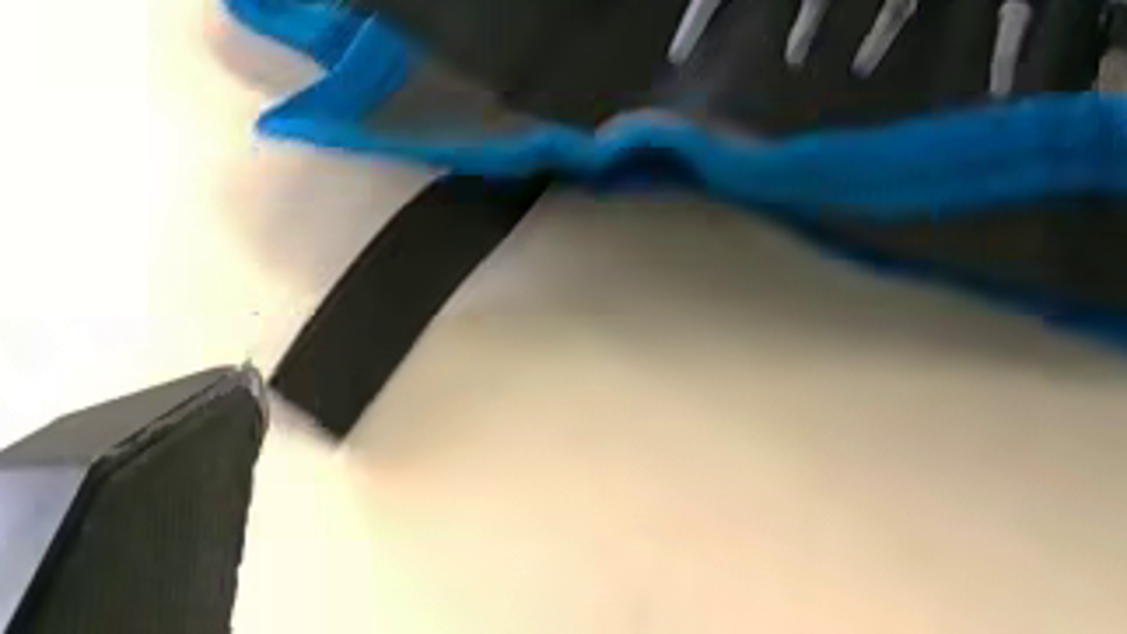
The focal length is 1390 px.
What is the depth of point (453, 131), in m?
0.22
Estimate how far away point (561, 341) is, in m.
0.21
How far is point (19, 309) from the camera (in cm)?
20.8
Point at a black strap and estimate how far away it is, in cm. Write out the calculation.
Position in the image: (411, 267)
Endpoints: (364, 247), (440, 309)
Size in the image = √((440 - 364)² + (309 - 247)²) = 98 px
True size ≈ 1.5 cm
Distance from the camera = focal length · true size / size in the image = 1390 · 1.5 / 98 = 21.3 cm
